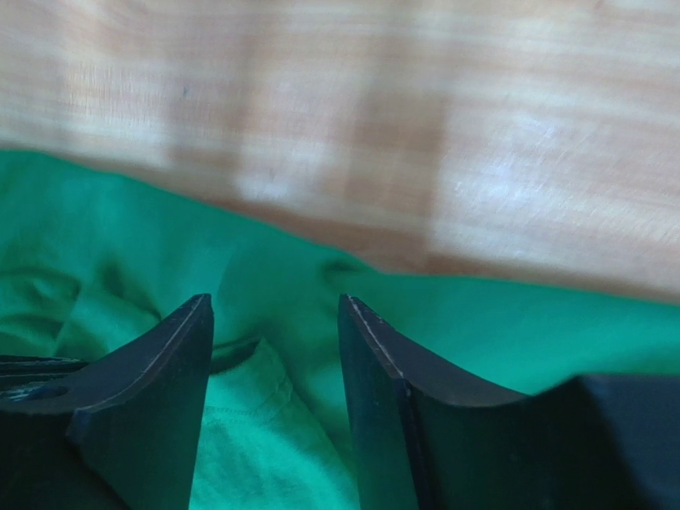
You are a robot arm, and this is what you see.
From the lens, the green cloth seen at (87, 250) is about 18.4 cm away.
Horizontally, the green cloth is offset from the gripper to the left.
